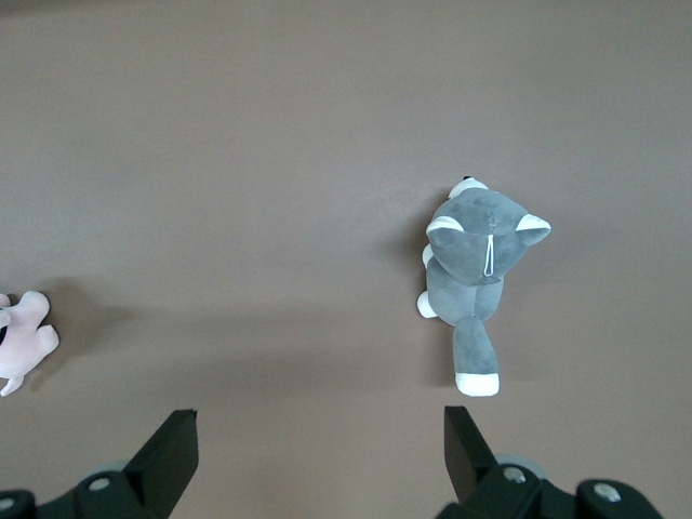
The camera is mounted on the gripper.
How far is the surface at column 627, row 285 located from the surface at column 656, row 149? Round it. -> 0.21 metres
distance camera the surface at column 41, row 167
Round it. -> 0.61 metres
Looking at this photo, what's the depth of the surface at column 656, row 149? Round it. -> 0.61 metres
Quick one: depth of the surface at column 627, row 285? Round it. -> 0.62 metres
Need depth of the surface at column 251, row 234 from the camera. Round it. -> 0.62 metres
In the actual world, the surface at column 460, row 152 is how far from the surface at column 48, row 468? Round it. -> 0.78 metres
